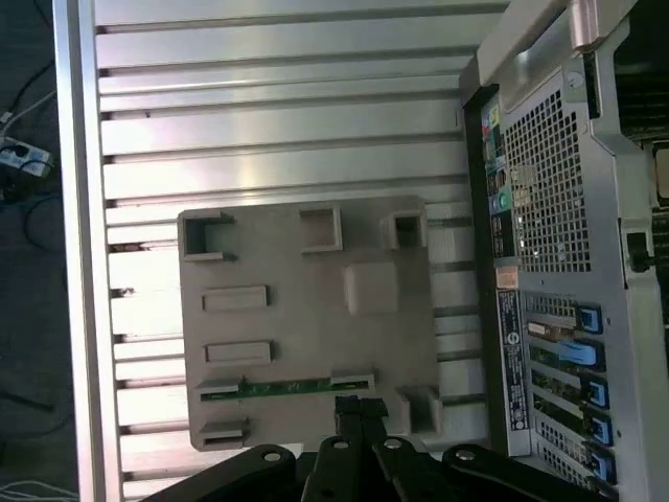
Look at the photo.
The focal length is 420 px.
please estimate depth for point <361, 404>
A. 0.155 m
B. 0.327 m
C. 0.474 m
D. 0.225 m
A
Figure out whether point <653, 420> or point <573, 173> is nearer the camera.
A. point <573, 173>
B. point <653, 420>
B
whats closer to the camera point <407, 405> or point <22, 202>
A. point <22, 202>
B. point <407, 405>
B
What's the camera depth reading for point <259, 113>?
A. 0.183 m
B. 0.369 m
C. 0.128 m
D. 0.260 m
B
please estimate depth for point <484, 378>
A. 0.198 m
B. 0.365 m
C. 0.673 m
D. 1.239 m
B
Kindly provide the distance between point <407, 405> and point <484, 378>.
A. 0.089 m
B. 0.020 m
C. 0.042 m
D. 0.186 m
A
